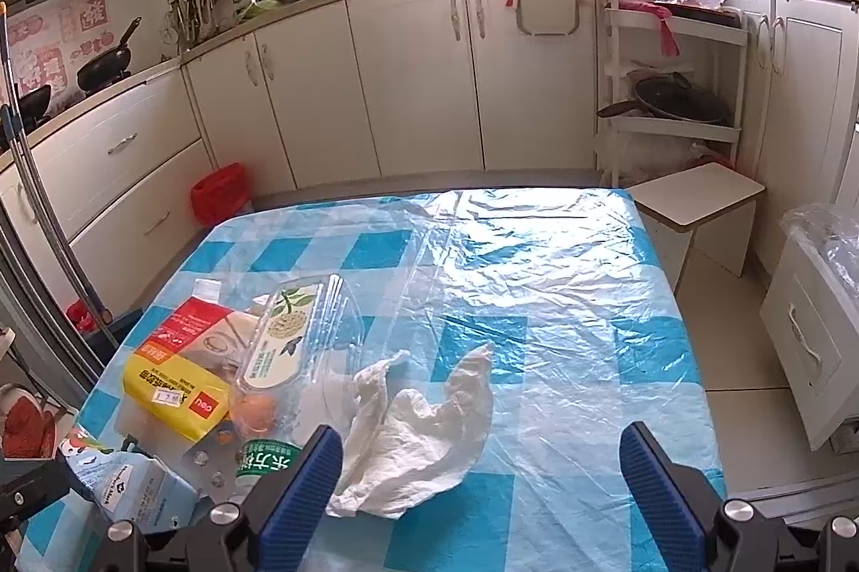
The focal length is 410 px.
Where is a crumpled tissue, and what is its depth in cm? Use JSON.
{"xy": [415, 437], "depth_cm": 19.9}
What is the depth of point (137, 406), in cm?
18.3
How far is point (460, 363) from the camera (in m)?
0.204
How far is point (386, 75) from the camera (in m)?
1.085
